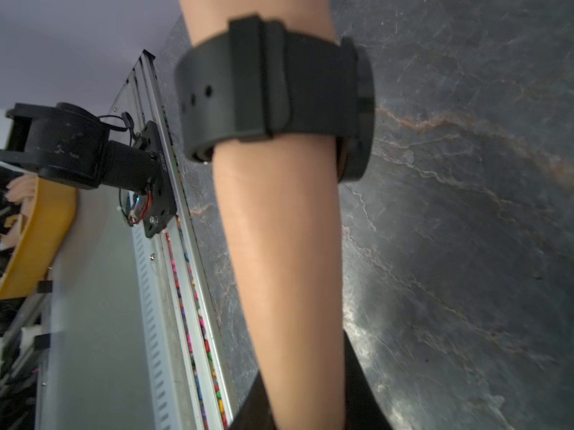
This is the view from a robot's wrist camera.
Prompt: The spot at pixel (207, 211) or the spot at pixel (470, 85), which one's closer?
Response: The spot at pixel (470, 85)

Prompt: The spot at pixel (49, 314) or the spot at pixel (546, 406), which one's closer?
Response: The spot at pixel (546, 406)

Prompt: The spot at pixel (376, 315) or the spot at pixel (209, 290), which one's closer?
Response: The spot at pixel (376, 315)

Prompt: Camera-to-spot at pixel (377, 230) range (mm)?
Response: 176 mm

